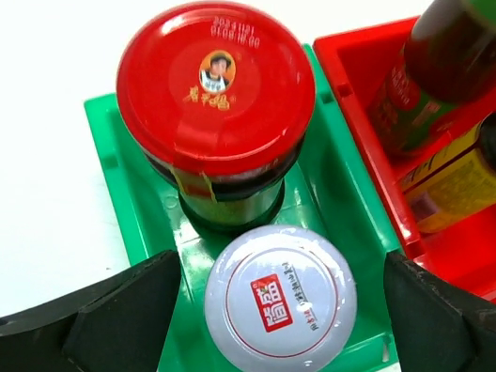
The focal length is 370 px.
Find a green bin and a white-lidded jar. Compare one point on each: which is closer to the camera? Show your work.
Green bin: pixel (106, 148), depth ≈ 17.0 cm
White-lidded jar: pixel (281, 301), depth ≈ 14.6 cm
Compare the depths: 14.6 < 17.0
Answer: white-lidded jar
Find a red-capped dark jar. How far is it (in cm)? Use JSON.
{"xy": [215, 87], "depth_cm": 12.0}
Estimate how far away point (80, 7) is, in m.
0.278
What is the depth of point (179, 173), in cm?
11.9
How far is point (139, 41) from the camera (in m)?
0.121
